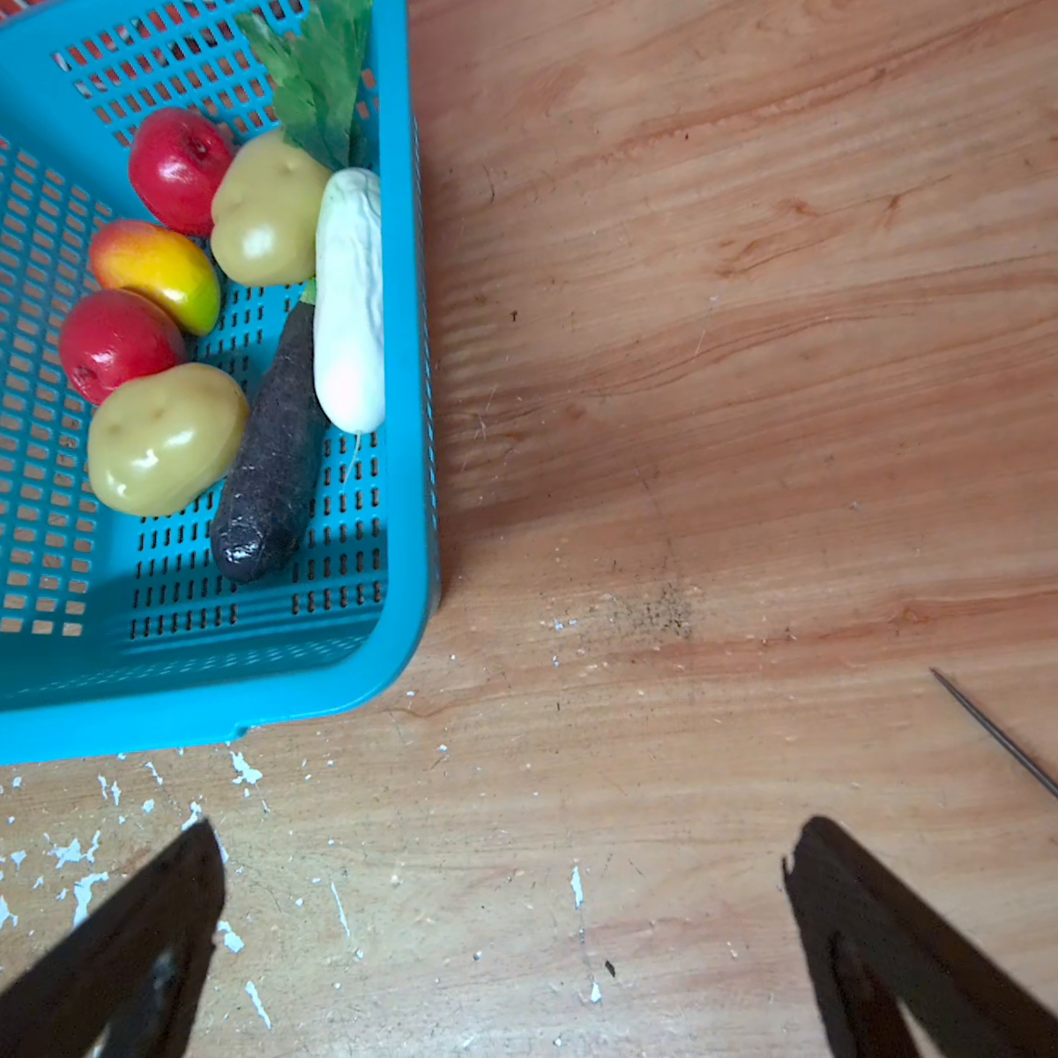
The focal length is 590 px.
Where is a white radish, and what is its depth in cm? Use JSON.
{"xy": [351, 207], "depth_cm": 28.9}
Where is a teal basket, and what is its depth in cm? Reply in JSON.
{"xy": [28, 626], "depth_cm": 29.3}
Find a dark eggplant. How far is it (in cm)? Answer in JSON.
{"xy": [263, 516], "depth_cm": 27.6}
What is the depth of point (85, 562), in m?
0.324
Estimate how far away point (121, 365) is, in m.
0.309
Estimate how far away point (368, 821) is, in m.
0.264
